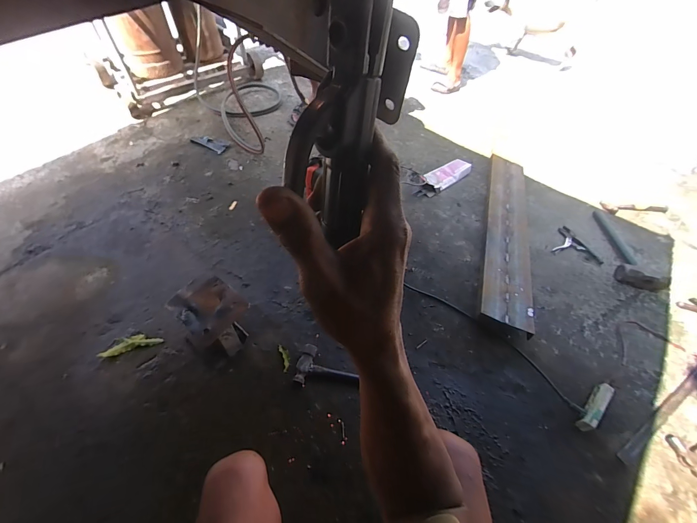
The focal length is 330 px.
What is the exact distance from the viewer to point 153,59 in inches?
63.89

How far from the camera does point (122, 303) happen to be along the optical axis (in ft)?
3.33

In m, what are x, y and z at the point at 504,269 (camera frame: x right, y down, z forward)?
(0.494, 0.026, 1.054)

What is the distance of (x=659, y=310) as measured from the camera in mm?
965

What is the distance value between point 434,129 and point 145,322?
1643 millimetres

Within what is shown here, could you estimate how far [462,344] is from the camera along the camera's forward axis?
0.92 metres

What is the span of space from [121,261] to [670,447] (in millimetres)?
1537

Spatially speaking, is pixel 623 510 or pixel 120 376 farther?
pixel 120 376

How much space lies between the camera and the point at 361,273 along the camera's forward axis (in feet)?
0.68

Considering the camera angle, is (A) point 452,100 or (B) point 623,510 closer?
(B) point 623,510

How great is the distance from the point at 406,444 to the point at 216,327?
0.56 metres

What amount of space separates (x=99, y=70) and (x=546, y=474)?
7.900 feet

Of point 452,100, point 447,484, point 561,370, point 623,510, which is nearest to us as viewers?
point 447,484

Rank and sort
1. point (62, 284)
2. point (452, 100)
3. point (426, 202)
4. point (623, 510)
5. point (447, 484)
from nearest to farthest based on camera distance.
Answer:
point (447, 484) → point (623, 510) → point (62, 284) → point (426, 202) → point (452, 100)

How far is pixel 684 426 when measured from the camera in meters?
0.73

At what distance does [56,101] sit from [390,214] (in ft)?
6.96

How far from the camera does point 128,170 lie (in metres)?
1.42

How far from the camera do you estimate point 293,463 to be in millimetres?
753

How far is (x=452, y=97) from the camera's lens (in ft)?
7.32

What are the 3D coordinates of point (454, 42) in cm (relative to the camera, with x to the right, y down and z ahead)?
(67.7, -139.3, 212.7)

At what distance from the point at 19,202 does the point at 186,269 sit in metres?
0.76

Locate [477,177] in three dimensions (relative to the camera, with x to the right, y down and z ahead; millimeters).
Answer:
(605, -391, 1566)

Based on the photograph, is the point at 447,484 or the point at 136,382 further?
the point at 136,382
